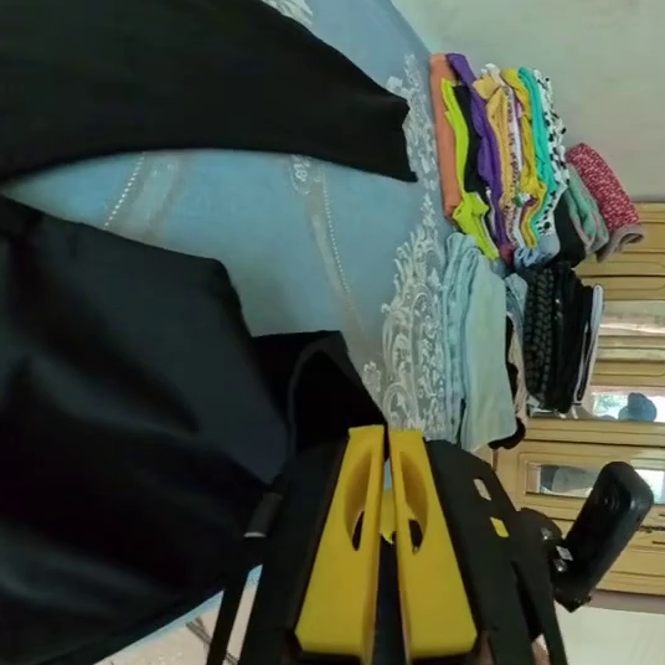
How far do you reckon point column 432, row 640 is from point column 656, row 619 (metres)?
approx. 2.453 m
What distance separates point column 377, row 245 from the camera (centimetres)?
approx. 57.1 cm
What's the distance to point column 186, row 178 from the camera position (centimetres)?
approx. 31.6 cm
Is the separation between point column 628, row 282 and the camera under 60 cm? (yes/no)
no
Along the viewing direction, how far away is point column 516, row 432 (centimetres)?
approx. 103.6 cm
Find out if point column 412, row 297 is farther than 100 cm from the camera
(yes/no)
no
